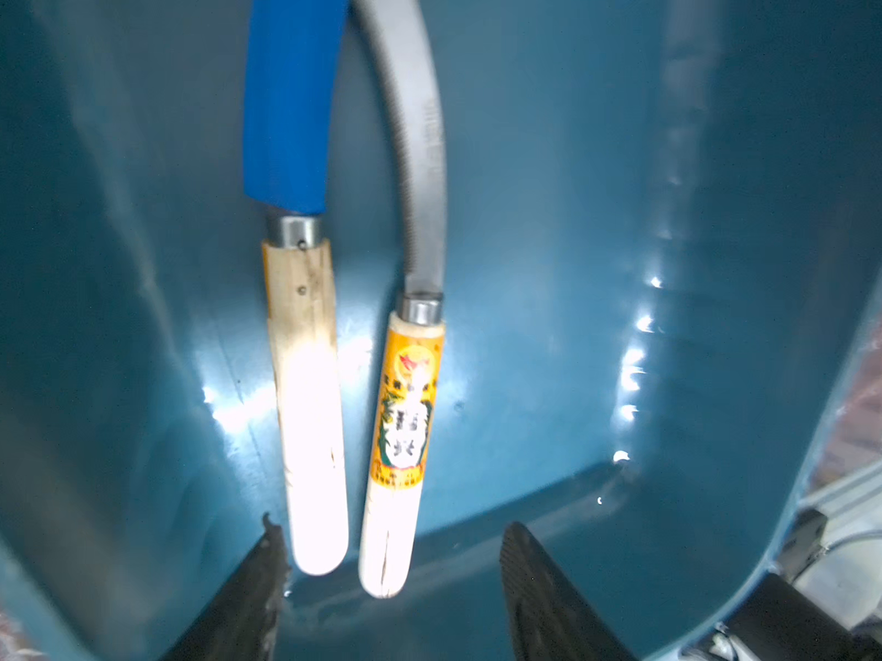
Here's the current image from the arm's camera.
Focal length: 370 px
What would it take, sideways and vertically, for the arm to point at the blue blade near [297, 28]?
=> 2.6 centimetres to the left, 11.1 centimetres up.
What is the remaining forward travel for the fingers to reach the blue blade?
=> 6.1 centimetres.
